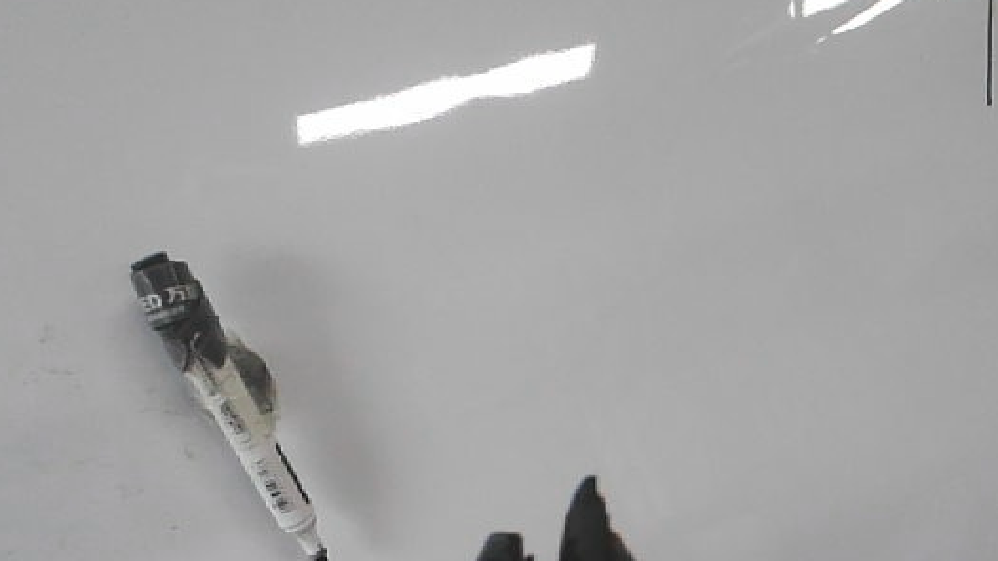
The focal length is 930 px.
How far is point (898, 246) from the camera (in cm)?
43.9
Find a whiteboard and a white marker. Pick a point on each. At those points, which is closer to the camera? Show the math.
Whiteboard: pixel (748, 270), depth ≈ 42.0 cm
White marker: pixel (227, 375), depth ≈ 33.9 cm
Compare the depths: 33.9 < 42.0
Closer: white marker
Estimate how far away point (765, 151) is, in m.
0.411
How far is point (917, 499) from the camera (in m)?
0.473
